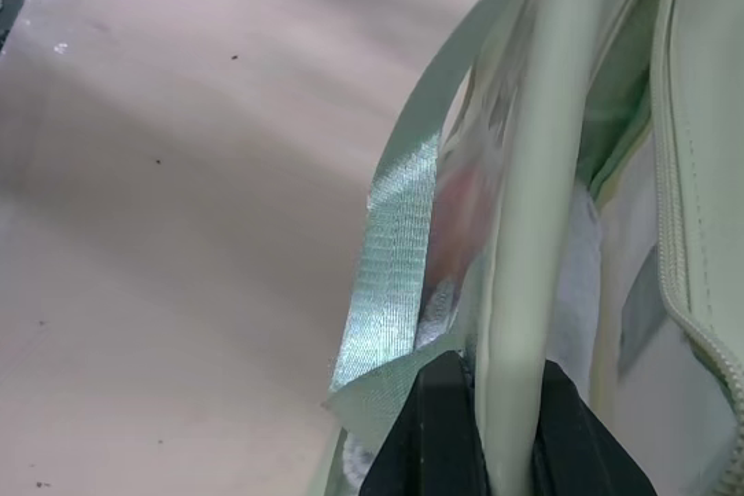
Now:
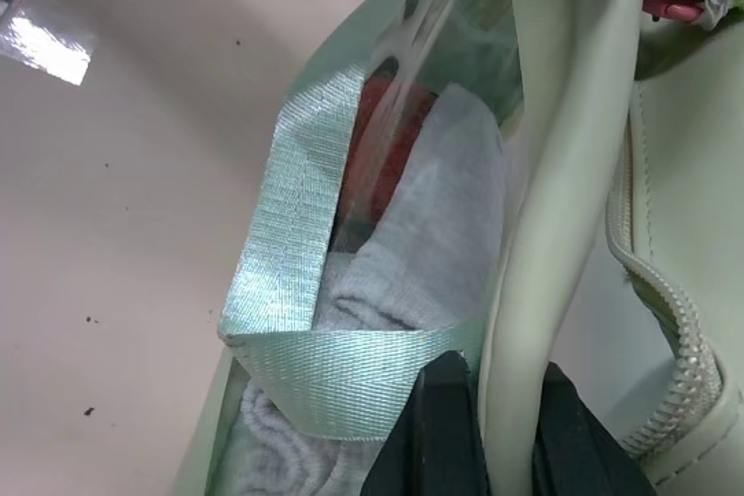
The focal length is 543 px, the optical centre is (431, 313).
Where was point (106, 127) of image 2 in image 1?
[38, 288]
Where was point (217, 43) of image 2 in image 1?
[139, 169]
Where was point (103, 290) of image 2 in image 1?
[54, 457]
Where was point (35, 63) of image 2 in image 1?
out of view
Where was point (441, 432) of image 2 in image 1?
on the gripper
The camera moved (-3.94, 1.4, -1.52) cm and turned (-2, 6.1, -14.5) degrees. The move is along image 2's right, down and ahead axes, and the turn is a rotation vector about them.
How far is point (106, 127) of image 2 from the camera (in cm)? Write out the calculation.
Same point in image 1: (38, 288)
Lens distortion: too large to triangulate
Estimated depth ≈ 19.9 cm
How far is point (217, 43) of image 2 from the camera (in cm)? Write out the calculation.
Same point in image 1: (139, 169)
Lens distortion: small
Without the rotation = (139, 169) rotated by (2, -6.1, 14.5) degrees = (109, 57)
Shift in x = 109 - 217 = -108 px
Pixels from centre = 109 - 431 = -322 px
Depth = (focal length × move right - pixels from centre × move ahead) / shift = (543 × (-3.94) - (-322) × (-1.52)) / (-108) = (-2139.42 - 489.44) / (-108) = -2628.86 / (-108) = 24.3 cm
